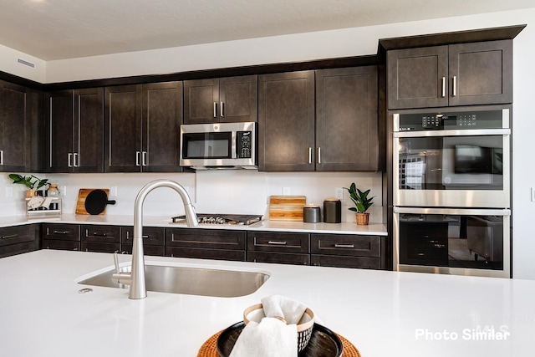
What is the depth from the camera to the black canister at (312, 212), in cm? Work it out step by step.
Edges: (312, 204), (312, 223)
True span across the view ≈ 17.9 cm
Span in pixels = 223 − 204 = 19 px
Focal length ≈ 360 px
Distance = focal length × true span / span in pixels = 360 × 17.9 / 19 = 339.2 cm
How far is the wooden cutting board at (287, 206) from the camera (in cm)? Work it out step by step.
Edges: (268, 204), (306, 204)
True span across the view ≈ 36.1 cm
Span in pixels = 306 − 268 = 38 px
Distance = focal length × true span / span in pixels = 360 × 36.1 / 38 = 342.0 cm
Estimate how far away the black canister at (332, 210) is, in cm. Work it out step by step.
Edges: (332, 198), (332, 223)
True span across the view ≈ 23.1 cm
Span in pixels = 223 − 198 = 25 px
Distance = focal length × true span / span in pixels = 360 × 23.1 / 25 = 332.6 cm
